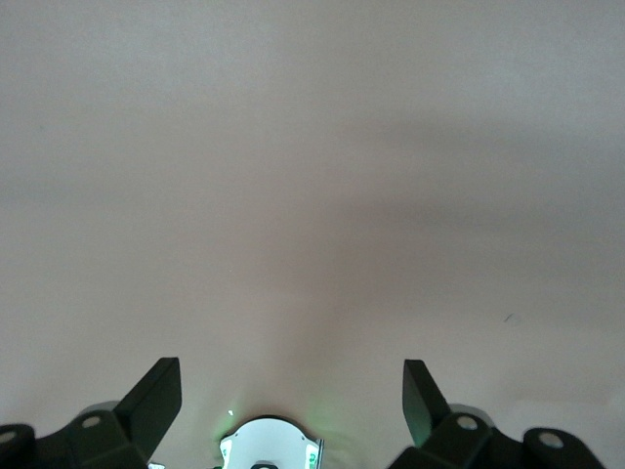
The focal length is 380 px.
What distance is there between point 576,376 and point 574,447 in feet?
2.257

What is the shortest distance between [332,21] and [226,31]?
0.425ft

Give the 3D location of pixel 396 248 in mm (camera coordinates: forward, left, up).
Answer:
(559, -121, -13)

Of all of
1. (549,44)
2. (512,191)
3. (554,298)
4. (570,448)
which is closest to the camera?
(570,448)

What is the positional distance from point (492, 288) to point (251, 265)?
37.2 centimetres

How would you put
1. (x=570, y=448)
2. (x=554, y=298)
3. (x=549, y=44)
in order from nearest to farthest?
(x=570, y=448), (x=549, y=44), (x=554, y=298)

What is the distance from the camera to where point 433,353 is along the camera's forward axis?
63.9 cm

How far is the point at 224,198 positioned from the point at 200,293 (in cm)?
16.6

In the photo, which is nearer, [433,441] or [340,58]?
[433,441]

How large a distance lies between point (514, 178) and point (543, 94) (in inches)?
4.27

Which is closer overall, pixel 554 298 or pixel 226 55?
pixel 226 55

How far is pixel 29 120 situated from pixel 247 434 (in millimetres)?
601

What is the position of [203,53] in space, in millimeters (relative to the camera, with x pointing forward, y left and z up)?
(468, 139, 231)

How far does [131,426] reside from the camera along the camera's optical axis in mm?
107

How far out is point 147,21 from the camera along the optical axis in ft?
1.494

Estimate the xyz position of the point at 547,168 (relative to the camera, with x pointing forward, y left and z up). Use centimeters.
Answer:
(50.9, -31.4, 9.6)

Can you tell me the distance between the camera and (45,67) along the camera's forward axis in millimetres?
481

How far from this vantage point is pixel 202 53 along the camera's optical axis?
468 mm

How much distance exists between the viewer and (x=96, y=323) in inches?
24.79

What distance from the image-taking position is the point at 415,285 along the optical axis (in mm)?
582

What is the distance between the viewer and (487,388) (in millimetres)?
650

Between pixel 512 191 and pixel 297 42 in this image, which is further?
pixel 512 191

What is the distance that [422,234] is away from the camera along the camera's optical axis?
55.0cm
